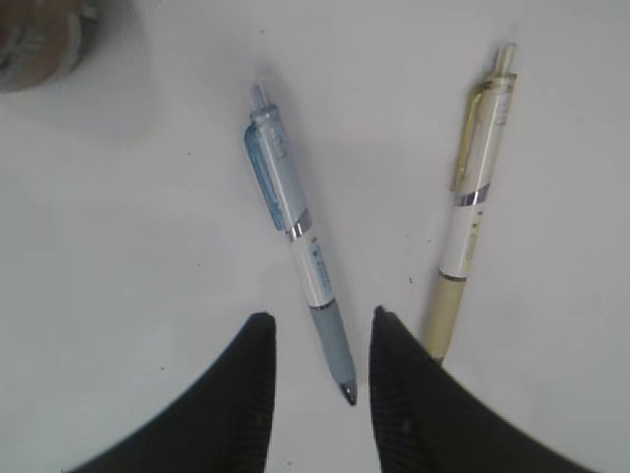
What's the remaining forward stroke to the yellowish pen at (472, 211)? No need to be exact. 86 millimeters.
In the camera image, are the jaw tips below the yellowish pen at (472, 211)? Yes.
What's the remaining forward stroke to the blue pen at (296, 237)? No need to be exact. 80 millimeters.
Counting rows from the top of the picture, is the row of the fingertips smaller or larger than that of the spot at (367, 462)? Smaller.
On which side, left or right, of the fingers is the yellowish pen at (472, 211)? Right.
